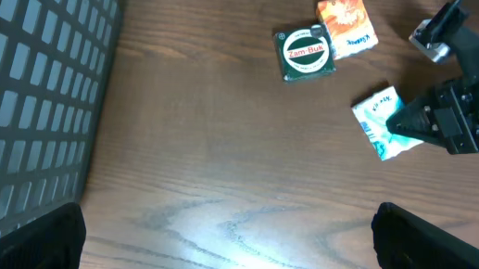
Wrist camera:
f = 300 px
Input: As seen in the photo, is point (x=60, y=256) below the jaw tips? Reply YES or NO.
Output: YES
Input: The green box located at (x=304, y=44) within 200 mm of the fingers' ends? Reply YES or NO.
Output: NO
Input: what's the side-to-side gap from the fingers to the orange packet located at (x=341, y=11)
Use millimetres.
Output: 143 mm right
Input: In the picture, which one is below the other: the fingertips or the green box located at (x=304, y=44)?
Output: the fingertips
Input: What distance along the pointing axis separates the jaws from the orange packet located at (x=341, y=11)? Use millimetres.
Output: 319 mm
